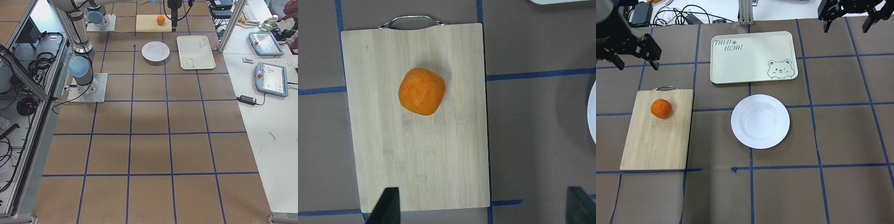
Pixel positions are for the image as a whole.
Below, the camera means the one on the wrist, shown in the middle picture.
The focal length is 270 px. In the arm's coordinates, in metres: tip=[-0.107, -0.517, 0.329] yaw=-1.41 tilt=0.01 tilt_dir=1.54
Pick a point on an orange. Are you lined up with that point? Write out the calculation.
Orange: at (422, 91)
Going straight down, the gripper lands at: (468, 111)
Offset right in the image ≈ -0.071 m
Offset up in the image ≈ 0.044 m
Image right, in the arm's axes = (cos(yaw), sin(yaw)) = (cos(-1.41), sin(-1.41)) = (0.160, -0.987)
Image up, in the arm's axes = (-sin(yaw), cos(yaw)) = (0.987, 0.160)
Move = offset right × image right + offset up × image up = -0.071 × (0.160, -0.987) + 0.044 × (0.987, 0.160) = (0.032, 0.077) m
Goal = tip + move = (-0.107, -0.517) + (0.032, 0.077) = (-0.075, -0.440) m
Distance to move = √(0.032² + 0.077²) = 0.083 m
Lined up (within 0.02 m)? 0.083 ≥ 0.02, so no
